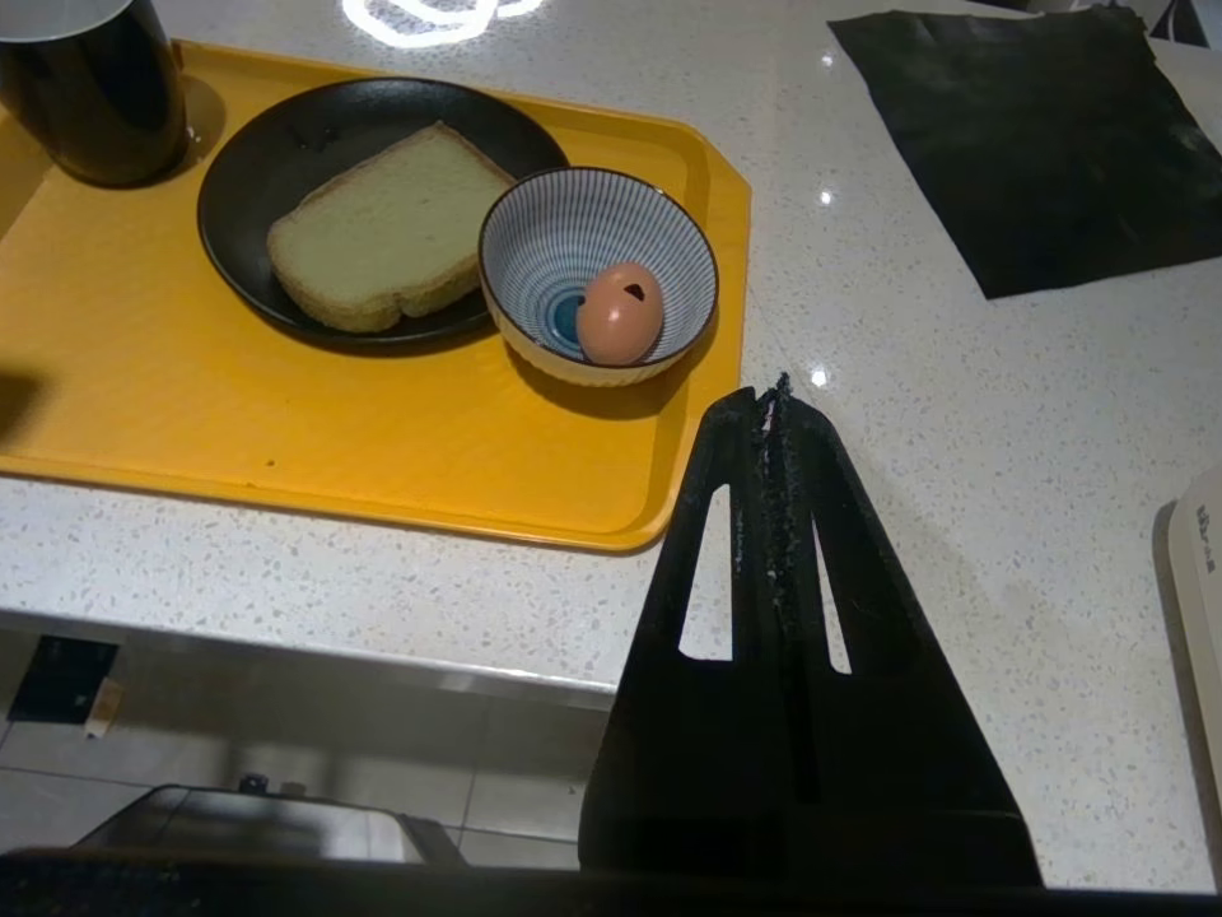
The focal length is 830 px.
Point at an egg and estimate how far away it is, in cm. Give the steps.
Location: (620, 313)
Edge pixels: (619, 264), (619, 364)
Size in the image = 364 - 264 = 100 px
Actual size ≈ 5.0 cm
Depth = focal length × actual size / size in the image = 830 × 5.0 / 100 = 41.5 cm
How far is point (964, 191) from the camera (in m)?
0.558
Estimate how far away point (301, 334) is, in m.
0.429
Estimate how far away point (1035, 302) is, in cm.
52.5
